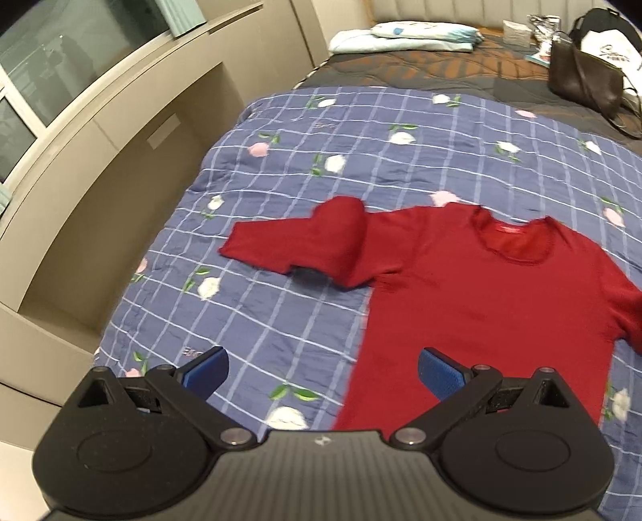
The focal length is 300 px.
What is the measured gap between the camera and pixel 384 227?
48.9 centimetres

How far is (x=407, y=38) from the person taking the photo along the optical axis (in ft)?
3.014

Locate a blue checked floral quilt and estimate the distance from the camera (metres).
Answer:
[361,132], 0.626 metres

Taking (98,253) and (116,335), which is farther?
(98,253)

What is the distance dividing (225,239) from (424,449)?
1.911 feet

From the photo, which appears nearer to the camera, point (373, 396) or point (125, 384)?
point (125, 384)

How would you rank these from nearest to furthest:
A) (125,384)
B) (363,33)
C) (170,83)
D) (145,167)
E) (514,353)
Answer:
(125,384), (514,353), (170,83), (363,33), (145,167)

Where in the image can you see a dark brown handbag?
[581, 76]

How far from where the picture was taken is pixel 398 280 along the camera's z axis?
0.431 metres

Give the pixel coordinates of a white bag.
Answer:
(610, 52)

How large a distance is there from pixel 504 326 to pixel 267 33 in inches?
68.22

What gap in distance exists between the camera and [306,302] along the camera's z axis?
0.463 m

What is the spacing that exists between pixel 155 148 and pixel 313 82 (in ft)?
3.440

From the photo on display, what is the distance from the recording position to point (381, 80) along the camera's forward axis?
0.829 metres

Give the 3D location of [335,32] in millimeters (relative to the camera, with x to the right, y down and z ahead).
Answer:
(86, -1721, 1566)

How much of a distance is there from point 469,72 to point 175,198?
1704mm

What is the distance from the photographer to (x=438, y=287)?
41.1cm

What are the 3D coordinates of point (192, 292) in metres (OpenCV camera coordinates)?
(-0.249, 0.030, 0.529)

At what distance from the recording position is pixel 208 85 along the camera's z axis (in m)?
1.196

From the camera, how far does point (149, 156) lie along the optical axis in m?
1.394

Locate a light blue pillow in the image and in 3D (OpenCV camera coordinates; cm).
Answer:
[405, 34], at (34.9, -102.8, 90.7)
